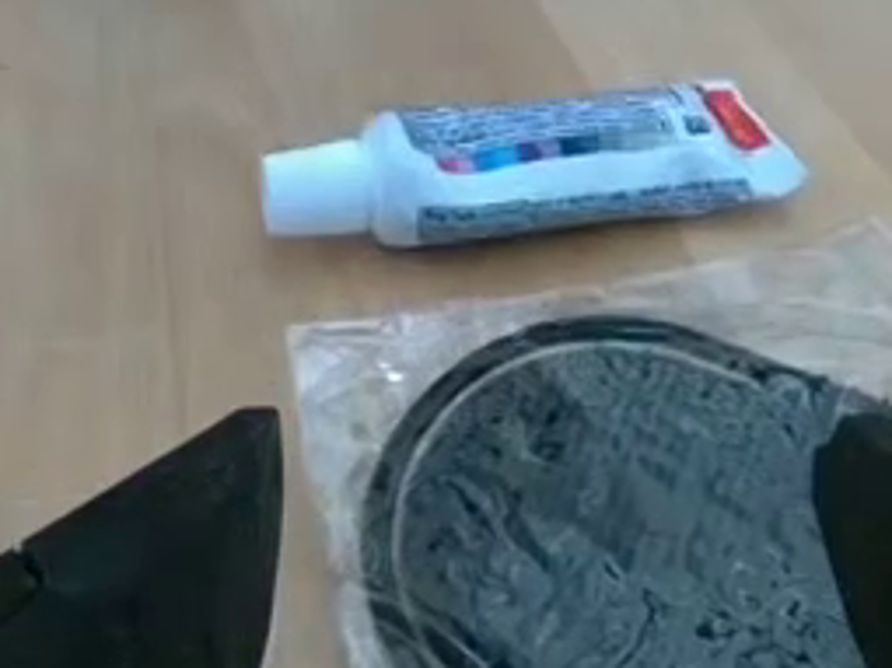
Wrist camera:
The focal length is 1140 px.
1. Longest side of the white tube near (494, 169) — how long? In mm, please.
101
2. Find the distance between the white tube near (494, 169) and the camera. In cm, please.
20.7
